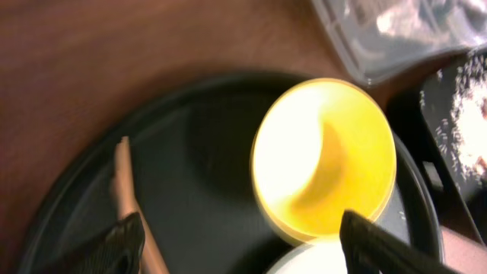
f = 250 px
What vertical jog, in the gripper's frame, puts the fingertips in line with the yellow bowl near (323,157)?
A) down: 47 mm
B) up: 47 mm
A
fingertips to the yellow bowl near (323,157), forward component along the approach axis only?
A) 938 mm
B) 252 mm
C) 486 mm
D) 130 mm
D
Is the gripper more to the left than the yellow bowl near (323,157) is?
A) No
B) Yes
B
